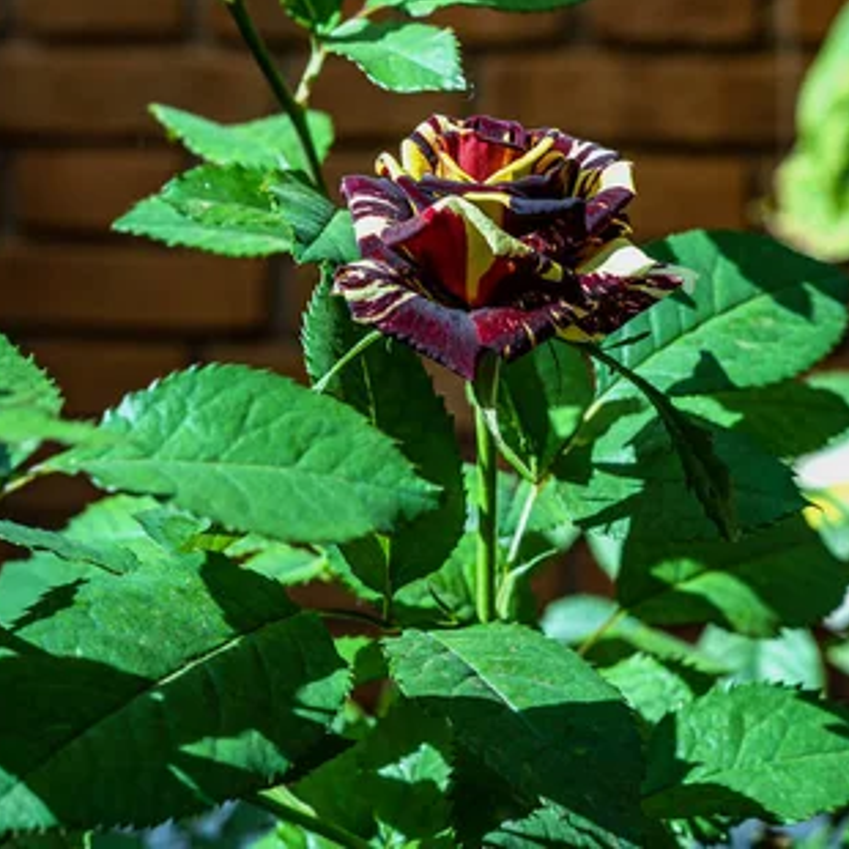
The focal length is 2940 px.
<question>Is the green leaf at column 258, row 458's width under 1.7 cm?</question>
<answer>no</answer>
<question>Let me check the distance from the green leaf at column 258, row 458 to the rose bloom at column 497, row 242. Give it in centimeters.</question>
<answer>7</answer>
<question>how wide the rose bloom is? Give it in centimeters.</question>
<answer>7</answer>
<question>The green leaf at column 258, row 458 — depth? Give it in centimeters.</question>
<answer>67</answer>
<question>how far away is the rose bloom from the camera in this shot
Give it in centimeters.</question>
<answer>68</answer>
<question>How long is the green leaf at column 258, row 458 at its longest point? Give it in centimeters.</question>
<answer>8</answer>
